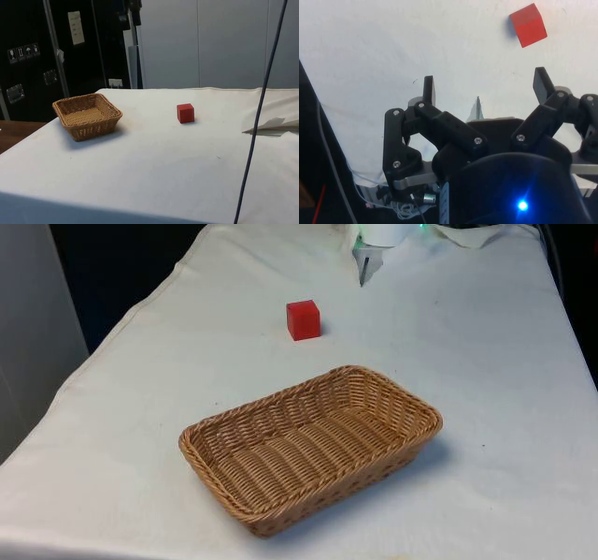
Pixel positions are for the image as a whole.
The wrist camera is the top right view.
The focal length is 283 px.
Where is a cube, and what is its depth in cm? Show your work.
Pixel: (528, 24)
Endpoints: (521, 8), (536, 41)
Size in pixels = sqrt((536 - 521)^2 + (41 - 8)^2) = 36 px
True size ≈ 6.8 cm
Distance = focal length * true size / size in pixels = 283 * 6.8 / 36 = 53.5 cm
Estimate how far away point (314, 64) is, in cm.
61.0
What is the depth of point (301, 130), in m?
1.196
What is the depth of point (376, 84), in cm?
65.3
